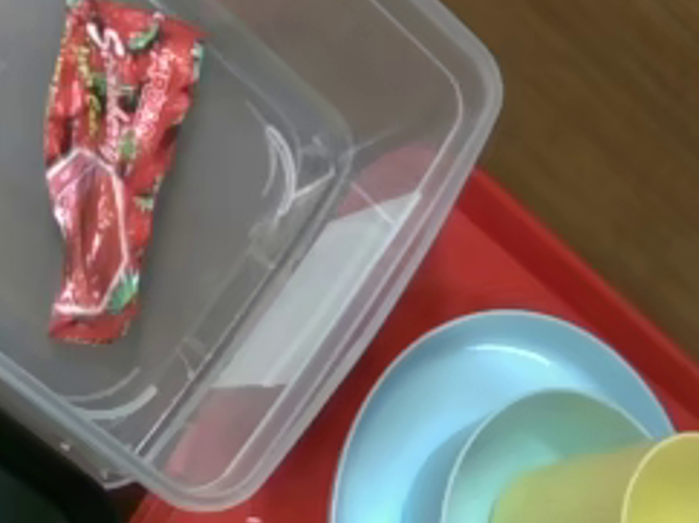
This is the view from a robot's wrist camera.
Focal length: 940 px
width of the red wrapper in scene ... 0.04 metres
